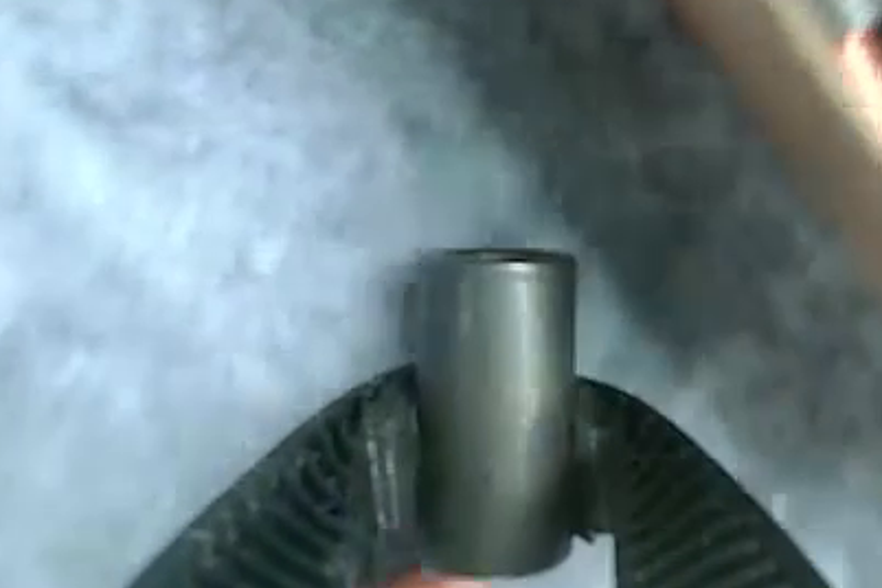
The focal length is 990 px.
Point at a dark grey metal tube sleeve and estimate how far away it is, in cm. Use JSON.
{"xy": [494, 349], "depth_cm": 10.5}
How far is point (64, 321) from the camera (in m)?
0.121
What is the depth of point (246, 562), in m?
0.088
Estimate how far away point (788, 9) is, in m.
0.074
